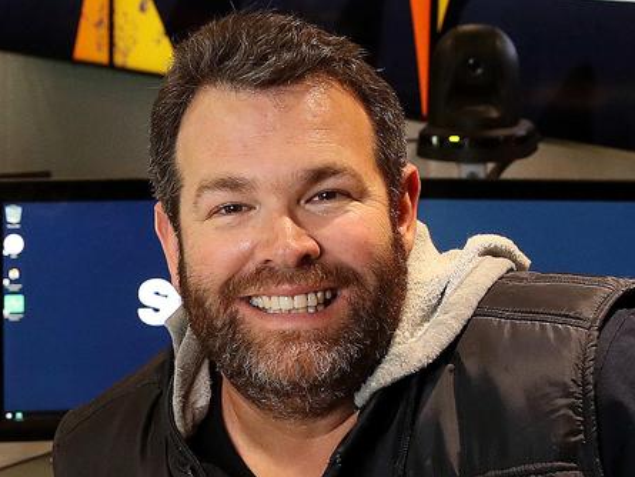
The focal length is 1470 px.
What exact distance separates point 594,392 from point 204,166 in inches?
16.6

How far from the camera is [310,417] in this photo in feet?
4.62

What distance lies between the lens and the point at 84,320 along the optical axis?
88.5 inches

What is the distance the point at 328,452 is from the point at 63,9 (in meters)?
3.33

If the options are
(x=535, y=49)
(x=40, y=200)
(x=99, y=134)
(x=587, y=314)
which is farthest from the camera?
(x=99, y=134)

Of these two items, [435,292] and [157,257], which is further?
[157,257]

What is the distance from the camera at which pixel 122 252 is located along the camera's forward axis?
2.24 meters

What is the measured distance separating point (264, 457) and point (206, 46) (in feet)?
1.33

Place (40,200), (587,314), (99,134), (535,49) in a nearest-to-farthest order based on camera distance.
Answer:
(587,314)
(40,200)
(535,49)
(99,134)

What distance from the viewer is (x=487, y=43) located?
255 centimetres

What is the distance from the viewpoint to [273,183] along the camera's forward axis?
135cm

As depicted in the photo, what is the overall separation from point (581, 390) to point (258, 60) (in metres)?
0.43

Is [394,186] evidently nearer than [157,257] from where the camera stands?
Yes

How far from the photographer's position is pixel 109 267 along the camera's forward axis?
7.36 ft

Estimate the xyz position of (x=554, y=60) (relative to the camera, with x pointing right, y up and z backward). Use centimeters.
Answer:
(47, 35, -289)

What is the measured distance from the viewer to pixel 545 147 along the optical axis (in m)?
2.99

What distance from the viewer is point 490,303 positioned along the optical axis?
4.53 ft

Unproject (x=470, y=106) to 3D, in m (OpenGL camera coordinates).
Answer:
(0.26, 0.23, -2.52)

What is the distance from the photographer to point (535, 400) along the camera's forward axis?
1.29m

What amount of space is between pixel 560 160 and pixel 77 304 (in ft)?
3.78

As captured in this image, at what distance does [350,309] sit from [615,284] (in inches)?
9.5

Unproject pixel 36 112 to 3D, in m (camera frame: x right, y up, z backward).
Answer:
(-0.93, 0.42, -4.91)

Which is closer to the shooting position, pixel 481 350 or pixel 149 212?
pixel 481 350
